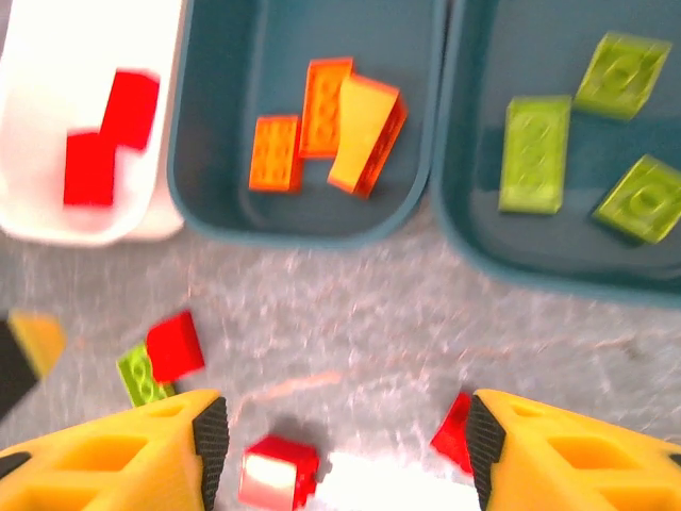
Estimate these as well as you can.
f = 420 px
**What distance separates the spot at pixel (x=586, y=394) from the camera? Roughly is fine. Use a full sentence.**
In this image, the depth of the spot at pixel (x=586, y=394) is roughly 23 cm.

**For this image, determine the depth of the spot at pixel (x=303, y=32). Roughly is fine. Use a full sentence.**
Measured from the camera, the spot at pixel (x=303, y=32) is 31 cm away.

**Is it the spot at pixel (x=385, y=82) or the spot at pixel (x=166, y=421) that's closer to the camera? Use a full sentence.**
Comparing the spot at pixel (x=385, y=82) and the spot at pixel (x=166, y=421), the smaller distance from the camera belongs to the spot at pixel (x=166, y=421).

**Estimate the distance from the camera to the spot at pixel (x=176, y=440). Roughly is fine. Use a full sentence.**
In this image, the depth of the spot at pixel (x=176, y=440) is roughly 7 cm.

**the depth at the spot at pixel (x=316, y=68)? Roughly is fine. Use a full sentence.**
In this image, the depth of the spot at pixel (x=316, y=68) is roughly 29 cm.

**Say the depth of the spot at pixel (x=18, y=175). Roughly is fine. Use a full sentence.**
Measured from the camera, the spot at pixel (x=18, y=175) is 32 cm away.

